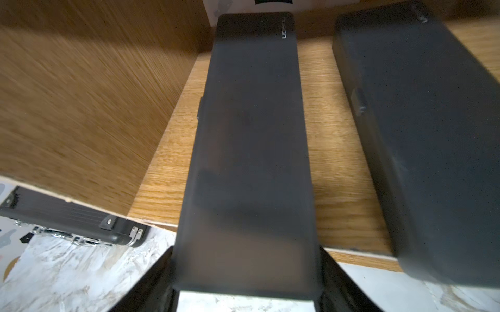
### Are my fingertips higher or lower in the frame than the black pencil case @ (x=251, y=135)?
Lower

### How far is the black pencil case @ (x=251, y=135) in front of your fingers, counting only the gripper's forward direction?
34 mm

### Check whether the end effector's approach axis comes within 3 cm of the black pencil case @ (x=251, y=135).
No

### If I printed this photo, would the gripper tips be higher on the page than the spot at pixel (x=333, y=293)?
Yes

